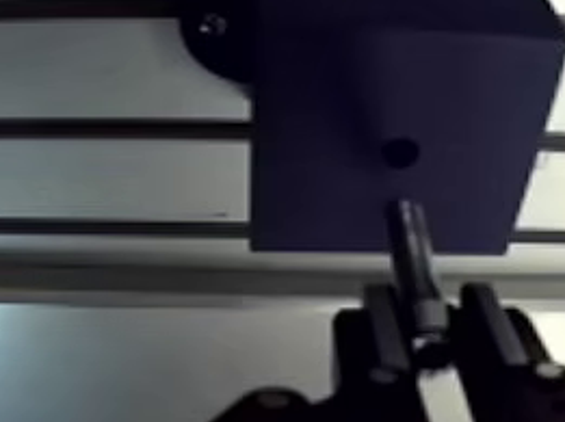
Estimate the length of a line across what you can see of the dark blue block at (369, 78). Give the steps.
Actual size: about 7.4 cm
Opposite edges: (252, 77), (557, 81)
Size in pixels = sqrt((557 - 252)^2 + (81 - 77)^2) = 305 px
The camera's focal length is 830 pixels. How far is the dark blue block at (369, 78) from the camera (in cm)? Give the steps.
Distance from the camera = focal length * actual size / size in pixels = 830 * 7.4 / 305 = 20.1 cm
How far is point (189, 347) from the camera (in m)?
0.361
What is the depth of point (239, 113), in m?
0.286
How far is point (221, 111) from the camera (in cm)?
28.4
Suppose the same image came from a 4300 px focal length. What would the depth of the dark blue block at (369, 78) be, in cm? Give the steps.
Distance from the camera = focal length * actual size / size in pixels = 4300 * 7.4 / 305 = 104.3 cm
